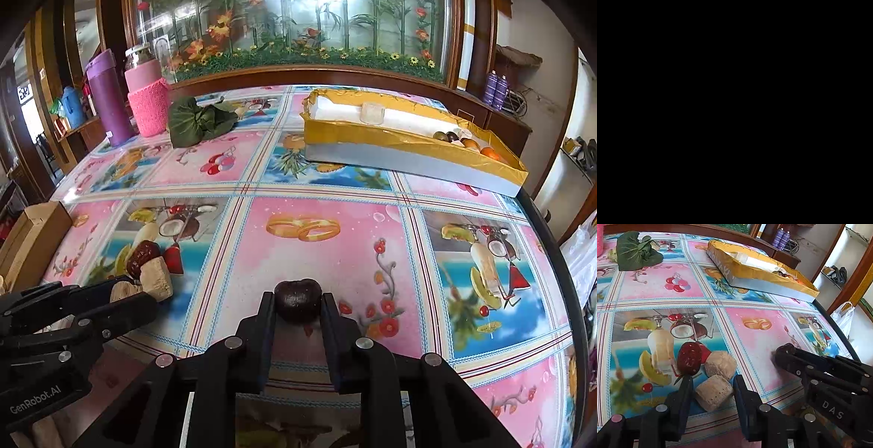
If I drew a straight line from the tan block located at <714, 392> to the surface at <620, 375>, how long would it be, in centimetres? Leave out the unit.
8.3
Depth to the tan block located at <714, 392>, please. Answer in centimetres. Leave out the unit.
10.3
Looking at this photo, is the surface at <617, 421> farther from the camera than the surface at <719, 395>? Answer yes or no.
No.
